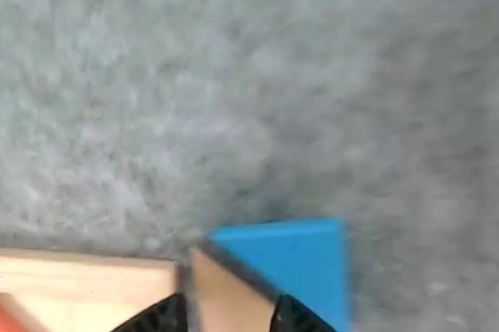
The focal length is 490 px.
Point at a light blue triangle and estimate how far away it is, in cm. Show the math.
Location: (297, 254)
Endpoints: (276, 287), (325, 219)
Span in pixels = √((325 - 276)² + (287 - 219)²) = 84 px
True span ≈ 2.3 cm
Depth = focal length × true span / span in pixels = 490 × 2.3 / 84 = 13.4 cm
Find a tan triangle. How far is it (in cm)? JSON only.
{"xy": [234, 312], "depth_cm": 14.0}
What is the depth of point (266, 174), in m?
0.135
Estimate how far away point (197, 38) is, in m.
0.130
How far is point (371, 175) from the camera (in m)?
0.135
